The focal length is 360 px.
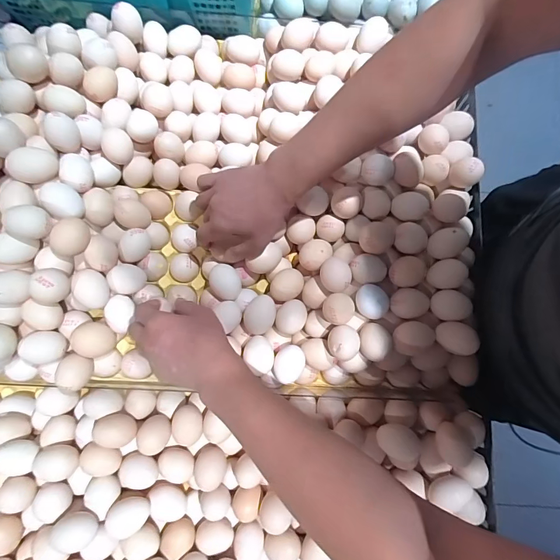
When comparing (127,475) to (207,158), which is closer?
(127,475)

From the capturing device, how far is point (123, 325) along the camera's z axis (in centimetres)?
50.3

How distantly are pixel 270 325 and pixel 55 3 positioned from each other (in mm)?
670

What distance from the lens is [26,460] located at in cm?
46.4

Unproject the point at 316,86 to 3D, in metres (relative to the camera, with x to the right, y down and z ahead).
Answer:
(0.056, -0.299, 0.552)

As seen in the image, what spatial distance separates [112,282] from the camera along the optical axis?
1.685ft

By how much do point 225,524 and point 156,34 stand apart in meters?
0.751

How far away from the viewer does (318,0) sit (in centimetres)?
60.2

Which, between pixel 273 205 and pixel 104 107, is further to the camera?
pixel 104 107

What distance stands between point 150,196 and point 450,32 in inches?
17.10

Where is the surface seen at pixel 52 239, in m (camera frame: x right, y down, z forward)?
(-0.293, -0.052, 0.460)

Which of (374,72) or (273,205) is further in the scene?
(273,205)

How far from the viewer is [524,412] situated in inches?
18.44

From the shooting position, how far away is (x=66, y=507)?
462 mm

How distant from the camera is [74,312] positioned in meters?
0.502

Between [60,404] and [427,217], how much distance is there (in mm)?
587

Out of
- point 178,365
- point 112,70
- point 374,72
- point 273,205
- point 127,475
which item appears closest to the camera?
point 374,72

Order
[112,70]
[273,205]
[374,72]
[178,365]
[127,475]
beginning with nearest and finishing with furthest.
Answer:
[374,72] < [178,365] < [273,205] < [127,475] < [112,70]

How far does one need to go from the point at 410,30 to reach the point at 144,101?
381mm

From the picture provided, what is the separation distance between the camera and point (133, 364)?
505mm

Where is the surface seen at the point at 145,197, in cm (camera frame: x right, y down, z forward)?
(-20.7, -12.7, 55.0)

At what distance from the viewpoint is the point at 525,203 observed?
19.85 inches

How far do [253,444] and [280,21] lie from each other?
644 mm
